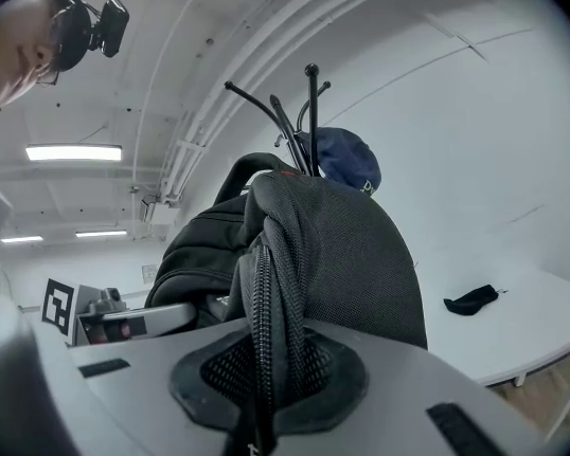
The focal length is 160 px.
what is the distance from camera to the point at (202, 202) minus the distance to the point at (247, 159)

90.2in

Find the distance between the point at (161, 187) and the point at (380, 185).

121.4in

Give me the range from the camera to the point at (142, 196).

91.5in

The point at (387, 128) vs the point at (161, 187): is the first one farther from the camera? True or false?

false

Compute the depth of the point at (380, 185) in camera coordinates.

34.9in

How far off is the point at (166, 308) from whoever took this picture?

4.8in

How far is the point at (387, 128) from the point at (142, 196)?

140.5in

